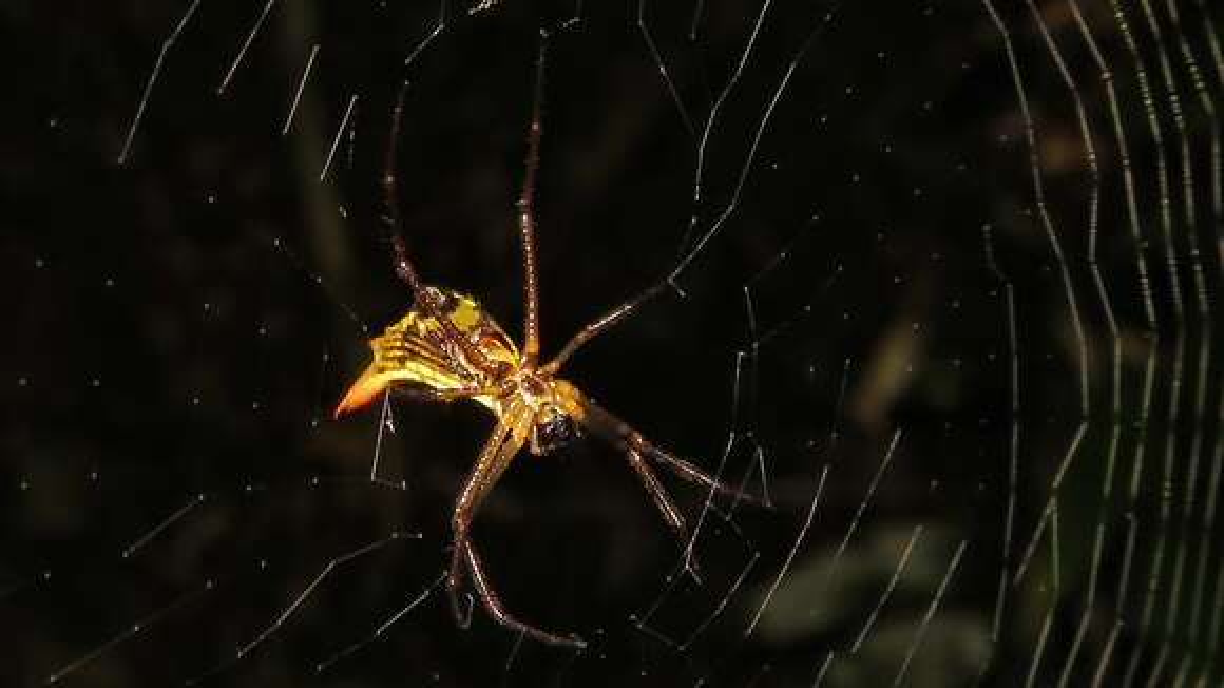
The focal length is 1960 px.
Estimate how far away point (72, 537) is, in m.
0.121
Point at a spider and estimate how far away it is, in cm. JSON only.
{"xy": [501, 385], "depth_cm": 9.6}
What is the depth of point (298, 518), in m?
0.124
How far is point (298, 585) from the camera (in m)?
0.122
